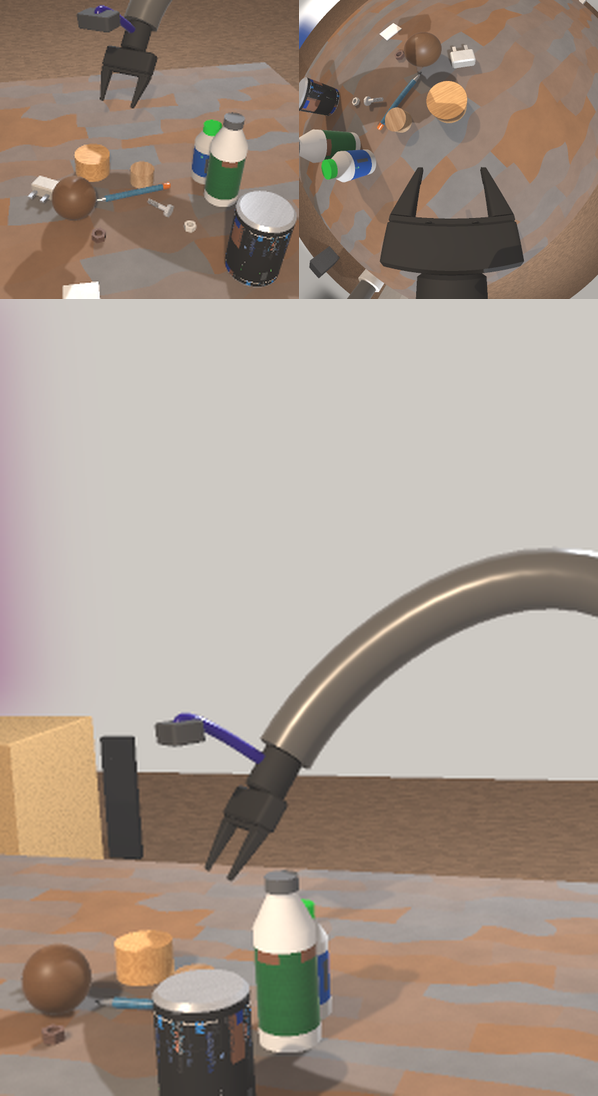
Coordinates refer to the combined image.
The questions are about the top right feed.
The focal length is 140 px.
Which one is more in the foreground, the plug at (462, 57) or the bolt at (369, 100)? plug
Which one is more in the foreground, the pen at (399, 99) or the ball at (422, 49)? ball
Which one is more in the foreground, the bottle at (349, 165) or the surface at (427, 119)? bottle at (349, 165)
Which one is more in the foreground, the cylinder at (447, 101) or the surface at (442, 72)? cylinder at (447, 101)
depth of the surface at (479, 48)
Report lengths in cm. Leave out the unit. 21.8
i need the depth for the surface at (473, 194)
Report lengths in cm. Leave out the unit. 23.2
